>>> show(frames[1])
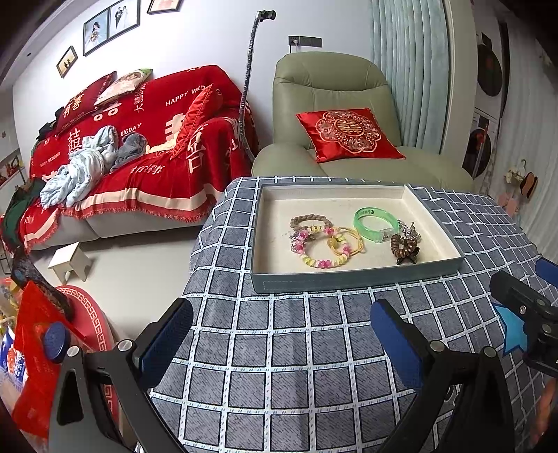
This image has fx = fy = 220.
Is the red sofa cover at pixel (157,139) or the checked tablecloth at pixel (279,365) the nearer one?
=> The checked tablecloth.
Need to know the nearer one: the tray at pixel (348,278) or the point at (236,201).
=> The tray at pixel (348,278).
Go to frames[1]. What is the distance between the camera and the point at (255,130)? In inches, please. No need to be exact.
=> Approximately 55 inches.
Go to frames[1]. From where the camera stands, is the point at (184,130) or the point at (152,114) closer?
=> The point at (184,130).
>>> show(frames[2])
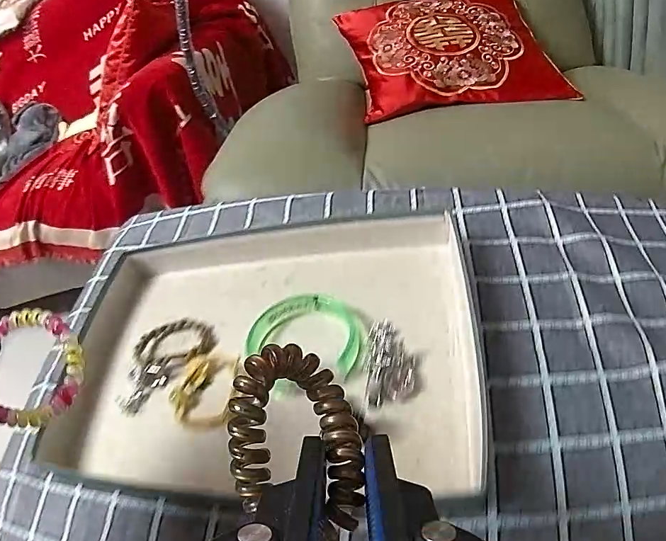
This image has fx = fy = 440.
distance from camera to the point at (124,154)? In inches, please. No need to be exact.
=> Approximately 31 inches.
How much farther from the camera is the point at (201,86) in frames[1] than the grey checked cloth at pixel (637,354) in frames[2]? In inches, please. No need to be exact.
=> 34 inches.
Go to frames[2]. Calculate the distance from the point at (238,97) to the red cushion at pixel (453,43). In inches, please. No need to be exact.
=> Approximately 24 inches.
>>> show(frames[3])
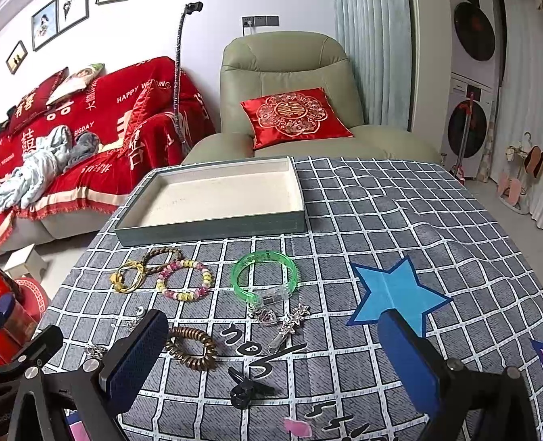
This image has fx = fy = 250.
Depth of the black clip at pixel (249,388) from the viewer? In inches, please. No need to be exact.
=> Approximately 6 inches.
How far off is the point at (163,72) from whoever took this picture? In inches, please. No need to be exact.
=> Approximately 51 inches.
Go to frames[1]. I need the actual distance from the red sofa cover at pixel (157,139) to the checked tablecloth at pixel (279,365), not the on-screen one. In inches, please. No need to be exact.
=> Approximately 59 inches.
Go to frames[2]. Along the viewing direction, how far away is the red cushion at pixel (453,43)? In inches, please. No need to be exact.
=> Approximately 30 inches.
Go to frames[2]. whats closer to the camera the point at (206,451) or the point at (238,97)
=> The point at (206,451).
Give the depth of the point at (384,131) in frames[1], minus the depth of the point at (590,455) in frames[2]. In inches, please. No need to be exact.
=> 34 inches.
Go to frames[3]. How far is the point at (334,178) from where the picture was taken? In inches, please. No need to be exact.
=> Approximately 19 inches.
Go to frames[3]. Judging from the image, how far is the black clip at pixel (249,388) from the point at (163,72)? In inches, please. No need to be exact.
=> Approximately 68 inches.
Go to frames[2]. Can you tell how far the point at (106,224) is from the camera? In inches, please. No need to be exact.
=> Approximately 36 inches.
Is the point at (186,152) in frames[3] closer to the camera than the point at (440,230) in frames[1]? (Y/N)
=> N.
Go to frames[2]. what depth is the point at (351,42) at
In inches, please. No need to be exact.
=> Approximately 35 inches.
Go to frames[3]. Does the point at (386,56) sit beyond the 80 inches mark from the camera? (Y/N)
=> N.
